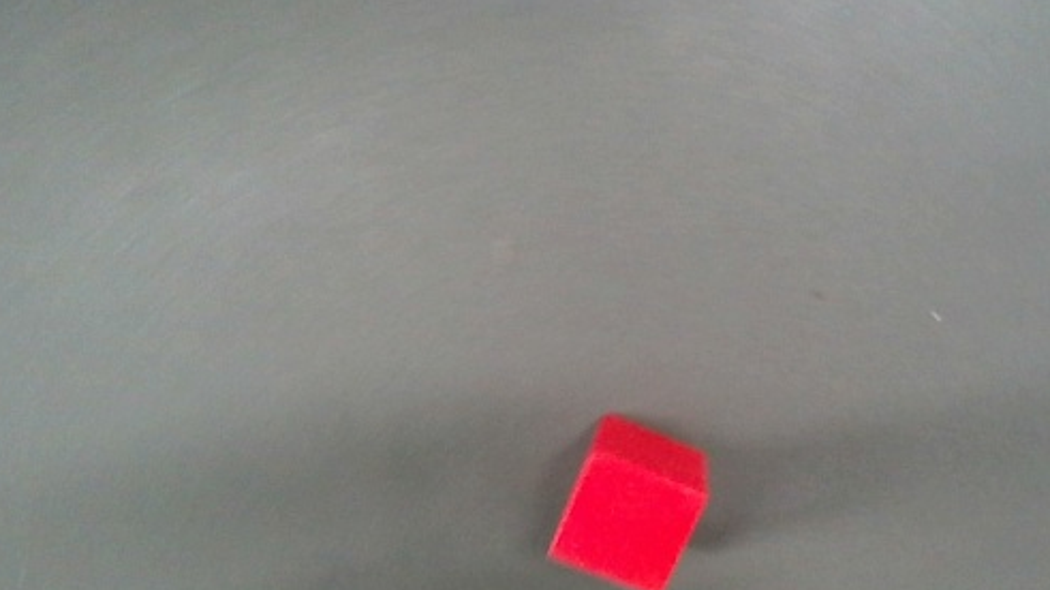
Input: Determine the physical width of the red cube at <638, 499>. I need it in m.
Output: 0.034 m
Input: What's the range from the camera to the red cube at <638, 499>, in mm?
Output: 223 mm
